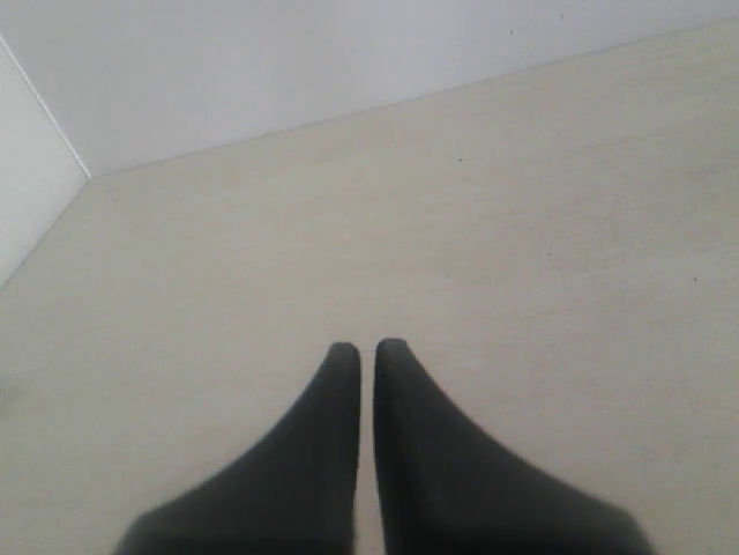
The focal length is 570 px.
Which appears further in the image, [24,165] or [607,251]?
[24,165]

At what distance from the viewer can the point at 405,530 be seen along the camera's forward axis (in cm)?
6.0

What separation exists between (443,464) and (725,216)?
1.243 ft

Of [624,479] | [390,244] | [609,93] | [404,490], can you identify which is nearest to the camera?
[404,490]

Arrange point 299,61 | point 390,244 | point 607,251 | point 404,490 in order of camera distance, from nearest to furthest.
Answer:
1. point 404,490
2. point 607,251
3. point 390,244
4. point 299,61

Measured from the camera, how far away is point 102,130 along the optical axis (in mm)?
672

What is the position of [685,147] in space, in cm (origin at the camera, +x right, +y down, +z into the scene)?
(24.6, -8.0, 44.3)

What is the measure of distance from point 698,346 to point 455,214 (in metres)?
0.197

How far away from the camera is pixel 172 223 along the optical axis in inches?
21.74

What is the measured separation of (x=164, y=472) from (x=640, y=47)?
0.599 m

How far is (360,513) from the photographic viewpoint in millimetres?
271

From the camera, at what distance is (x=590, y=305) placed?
33.7 cm

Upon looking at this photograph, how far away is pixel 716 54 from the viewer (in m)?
0.554

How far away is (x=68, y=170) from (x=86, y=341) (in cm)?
32.1

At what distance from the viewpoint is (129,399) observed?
1.219 ft

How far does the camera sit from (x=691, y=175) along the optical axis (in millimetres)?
414

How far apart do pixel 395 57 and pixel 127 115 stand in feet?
1.030

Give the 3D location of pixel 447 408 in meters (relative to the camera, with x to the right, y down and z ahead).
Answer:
(0.012, 0.024, 0.086)

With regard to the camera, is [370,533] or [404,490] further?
[370,533]

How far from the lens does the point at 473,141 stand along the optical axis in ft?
1.752

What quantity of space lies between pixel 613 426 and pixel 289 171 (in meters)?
0.399

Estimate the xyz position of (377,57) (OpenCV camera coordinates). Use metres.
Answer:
(0.011, -0.209, 0.613)

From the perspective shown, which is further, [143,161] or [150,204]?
[143,161]
